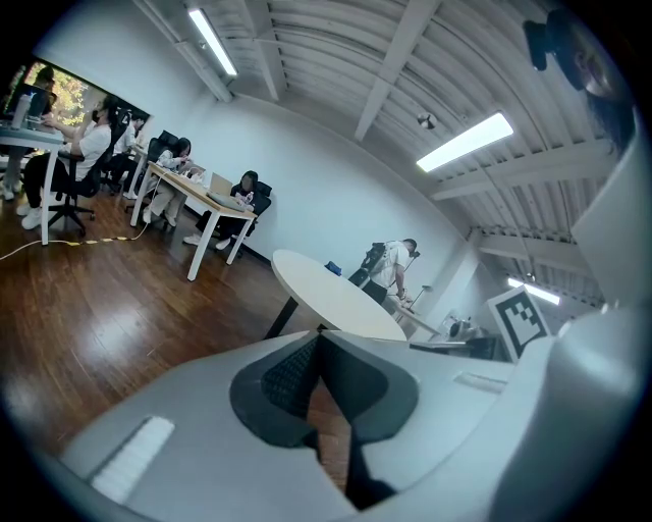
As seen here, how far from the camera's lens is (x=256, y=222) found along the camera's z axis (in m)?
2.122

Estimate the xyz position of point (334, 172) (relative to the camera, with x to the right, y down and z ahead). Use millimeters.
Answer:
(206, -1374, 2242)

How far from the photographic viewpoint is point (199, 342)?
2.436ft

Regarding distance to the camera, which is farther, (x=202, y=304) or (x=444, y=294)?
(x=444, y=294)

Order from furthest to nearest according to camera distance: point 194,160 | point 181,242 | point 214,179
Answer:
1. point 194,160
2. point 181,242
3. point 214,179

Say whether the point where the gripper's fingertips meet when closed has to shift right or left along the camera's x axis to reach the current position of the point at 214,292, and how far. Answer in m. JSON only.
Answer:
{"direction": "left", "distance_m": 0.975}

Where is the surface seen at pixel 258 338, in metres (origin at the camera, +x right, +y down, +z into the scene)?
(-0.501, 0.629, 1.090)

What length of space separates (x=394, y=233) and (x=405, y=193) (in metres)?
0.736

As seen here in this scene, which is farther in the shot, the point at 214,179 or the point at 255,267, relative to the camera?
the point at 255,267

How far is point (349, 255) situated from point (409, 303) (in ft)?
3.960

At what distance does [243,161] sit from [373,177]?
2.151m

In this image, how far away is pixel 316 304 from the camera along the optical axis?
54.4cm

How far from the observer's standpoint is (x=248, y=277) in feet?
5.893

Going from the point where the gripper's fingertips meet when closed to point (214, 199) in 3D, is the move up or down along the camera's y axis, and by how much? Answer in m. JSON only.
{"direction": "up", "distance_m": 0.538}

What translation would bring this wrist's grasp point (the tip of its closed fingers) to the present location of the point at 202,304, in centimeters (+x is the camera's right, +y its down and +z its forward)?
(-94.6, 29.9, 89.8)

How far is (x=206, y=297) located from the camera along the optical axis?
1.102 m

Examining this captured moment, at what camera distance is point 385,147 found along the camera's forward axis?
2.088 m

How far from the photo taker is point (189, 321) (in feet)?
2.667

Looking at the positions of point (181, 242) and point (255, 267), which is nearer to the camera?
point (181, 242)

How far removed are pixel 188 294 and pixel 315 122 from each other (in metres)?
2.865

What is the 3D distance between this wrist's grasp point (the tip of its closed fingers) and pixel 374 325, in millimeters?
677

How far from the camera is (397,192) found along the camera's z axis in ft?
7.558

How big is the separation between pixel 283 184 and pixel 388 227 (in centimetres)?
184.6

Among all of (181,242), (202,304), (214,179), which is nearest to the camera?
(202,304)

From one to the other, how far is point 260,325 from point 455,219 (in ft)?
11.617

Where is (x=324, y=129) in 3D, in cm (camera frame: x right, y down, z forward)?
(4.7, -213.6, 209.5)

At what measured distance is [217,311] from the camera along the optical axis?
1.057 m
